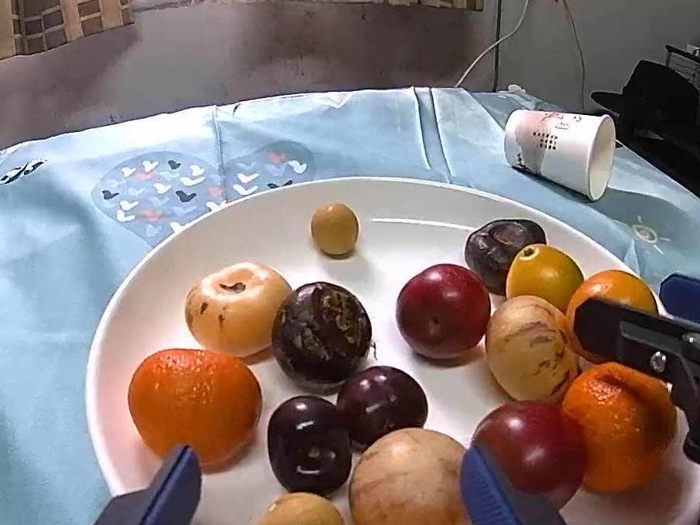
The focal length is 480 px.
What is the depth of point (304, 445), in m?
0.139
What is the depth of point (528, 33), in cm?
88.6
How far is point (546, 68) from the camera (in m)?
0.952
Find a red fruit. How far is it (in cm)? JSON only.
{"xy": [442, 306], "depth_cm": 18.2}
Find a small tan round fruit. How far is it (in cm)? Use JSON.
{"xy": [407, 511], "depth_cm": 11.9}
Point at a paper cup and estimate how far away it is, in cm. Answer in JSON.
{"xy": [566, 148], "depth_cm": 31.4}
